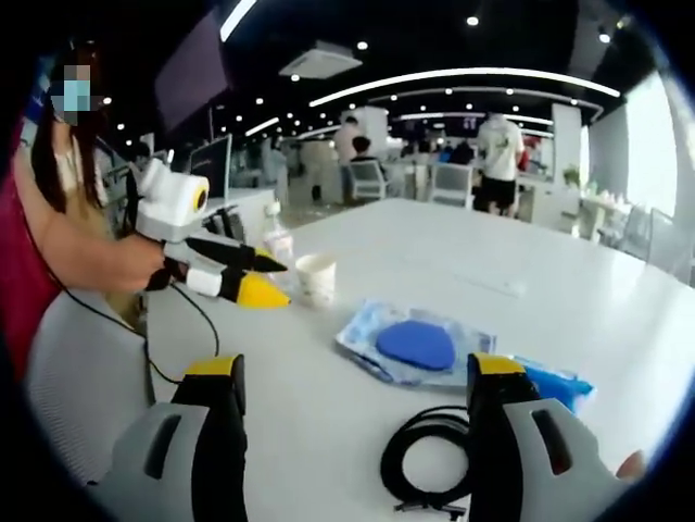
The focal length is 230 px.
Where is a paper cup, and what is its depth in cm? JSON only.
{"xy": [319, 283], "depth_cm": 36.8}
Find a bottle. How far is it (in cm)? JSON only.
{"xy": [278, 241], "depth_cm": 41.5}
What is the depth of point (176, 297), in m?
0.44
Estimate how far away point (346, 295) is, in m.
0.43
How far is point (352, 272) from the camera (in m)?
0.51
